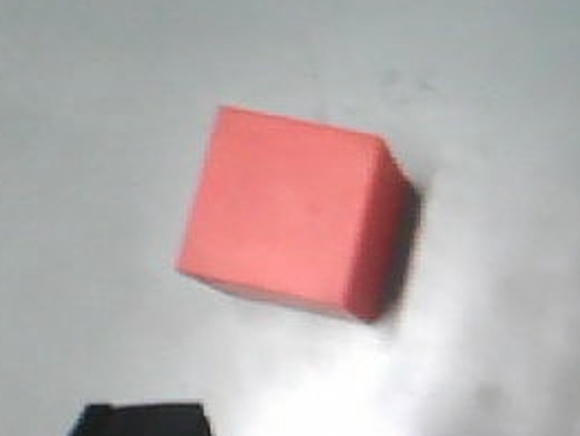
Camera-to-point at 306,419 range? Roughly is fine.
242 millimeters
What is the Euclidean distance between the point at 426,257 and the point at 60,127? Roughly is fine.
91 millimeters
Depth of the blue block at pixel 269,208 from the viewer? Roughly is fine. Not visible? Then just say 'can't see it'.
can't see it
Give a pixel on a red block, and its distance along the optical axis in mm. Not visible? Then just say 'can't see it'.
288,209, 215 millimeters
